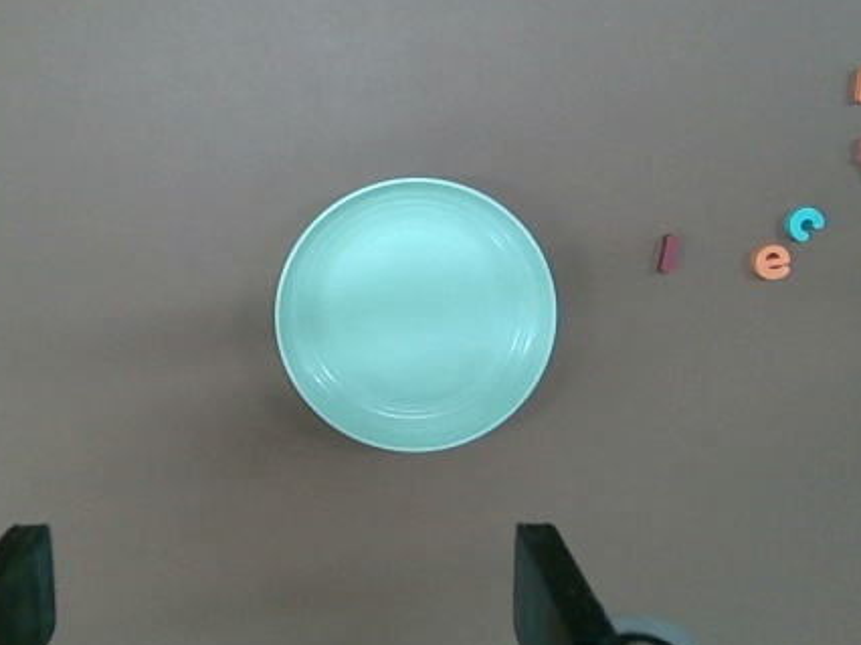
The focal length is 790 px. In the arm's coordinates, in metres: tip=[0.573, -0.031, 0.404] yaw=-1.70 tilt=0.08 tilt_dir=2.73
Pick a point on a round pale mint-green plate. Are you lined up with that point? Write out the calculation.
Round pale mint-green plate: at (417, 312)
Spot straight below the gripper: (333, 242)
Error right in the picture ≈ 0.059 m
Error up in the picture ≈ -0.053 m
Picture right, in the arm's axes = (cos(yaw), sin(yaw)) = (cos(-1.70), sin(-1.70)) = (-0.129, -0.992)
Picture up, in the arm's axes = (-sin(yaw), cos(yaw)) = (0.992, -0.129)
Move = error right · picture right + error up · picture up = 0.059 · (-0.129, -0.992) + (-0.053) · (0.992, -0.129) = (-0.060, -0.052) m
Goal = tip + move = (0.573, -0.031) + (-0.060, -0.052) = (0.513, -0.083) m
Length of the move = √((-0.060)² + (-0.052)²) = 0.079 m
Lined up (within 0.02 m)? 0.079 ≥ 0.02, so no
